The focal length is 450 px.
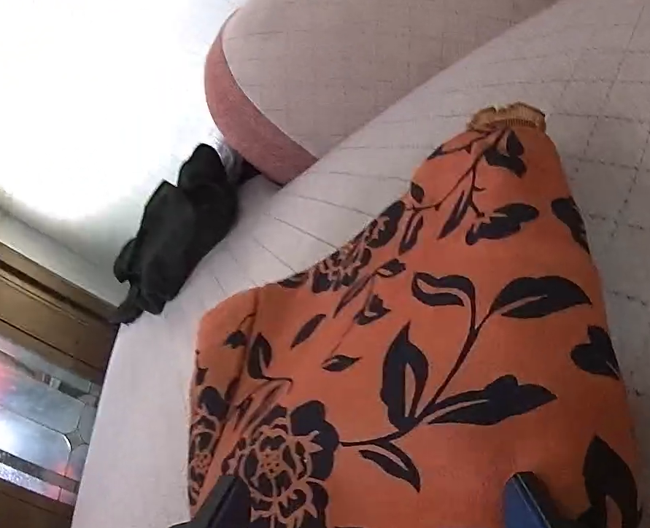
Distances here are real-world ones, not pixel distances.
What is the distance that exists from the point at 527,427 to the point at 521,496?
1.9cm

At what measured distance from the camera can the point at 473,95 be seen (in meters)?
0.31

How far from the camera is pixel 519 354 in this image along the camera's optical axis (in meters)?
0.11

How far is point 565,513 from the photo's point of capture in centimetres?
7.9

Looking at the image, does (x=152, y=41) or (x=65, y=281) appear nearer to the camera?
(x=152, y=41)

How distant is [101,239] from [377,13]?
1.03 metres

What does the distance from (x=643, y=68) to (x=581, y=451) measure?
0.23 meters

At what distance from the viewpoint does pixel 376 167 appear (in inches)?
13.82

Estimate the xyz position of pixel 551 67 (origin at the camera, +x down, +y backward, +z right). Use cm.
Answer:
(-14.4, -26.1, 14.7)

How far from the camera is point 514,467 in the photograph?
0.308 ft

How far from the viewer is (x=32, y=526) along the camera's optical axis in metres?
0.76

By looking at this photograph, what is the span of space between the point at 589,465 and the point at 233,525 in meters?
0.09

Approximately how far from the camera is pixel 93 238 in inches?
46.85

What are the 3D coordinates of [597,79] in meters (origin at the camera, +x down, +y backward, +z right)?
(-0.120, -0.218, 0.155)

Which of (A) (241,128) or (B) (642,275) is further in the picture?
(A) (241,128)

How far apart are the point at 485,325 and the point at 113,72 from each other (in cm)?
97.9

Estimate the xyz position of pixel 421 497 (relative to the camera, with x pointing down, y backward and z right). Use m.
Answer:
(0.062, -0.107, 0.025)

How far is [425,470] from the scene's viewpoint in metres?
0.11

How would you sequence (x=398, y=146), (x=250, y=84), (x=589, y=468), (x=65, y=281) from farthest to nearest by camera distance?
1. (x=65, y=281)
2. (x=250, y=84)
3. (x=398, y=146)
4. (x=589, y=468)

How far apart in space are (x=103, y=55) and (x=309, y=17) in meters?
0.58

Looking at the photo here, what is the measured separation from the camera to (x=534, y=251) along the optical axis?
0.427 ft

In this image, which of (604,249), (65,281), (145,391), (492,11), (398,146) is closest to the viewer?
(604,249)

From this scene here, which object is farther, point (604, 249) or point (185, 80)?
point (185, 80)
